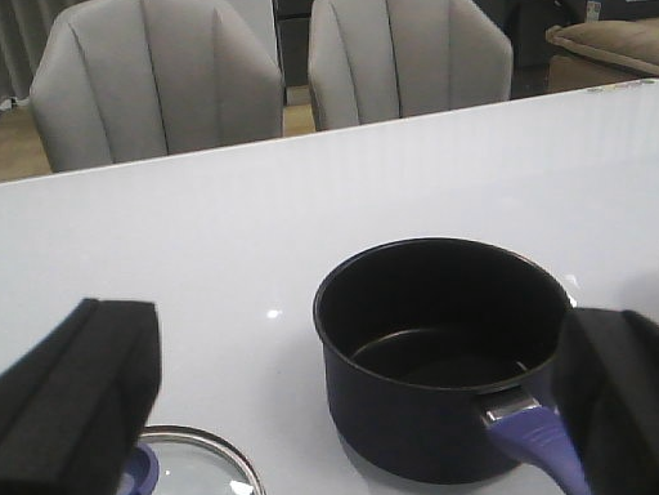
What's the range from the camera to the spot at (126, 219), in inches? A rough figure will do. about 30 in
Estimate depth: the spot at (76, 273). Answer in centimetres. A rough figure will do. about 66 cm
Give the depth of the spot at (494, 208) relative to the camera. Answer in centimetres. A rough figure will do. about 72 cm
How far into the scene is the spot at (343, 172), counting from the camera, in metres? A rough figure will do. about 0.83 m
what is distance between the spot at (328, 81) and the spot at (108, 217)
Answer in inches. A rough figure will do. about 27 in
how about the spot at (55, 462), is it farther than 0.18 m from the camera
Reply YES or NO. NO
